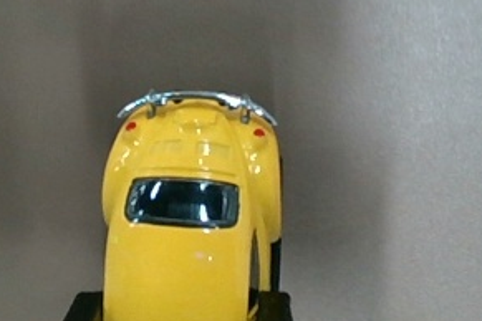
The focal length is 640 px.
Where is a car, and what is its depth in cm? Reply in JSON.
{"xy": [191, 187], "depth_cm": 14.4}
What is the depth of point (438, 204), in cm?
18.1
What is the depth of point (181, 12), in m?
0.180
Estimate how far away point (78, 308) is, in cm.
15.1
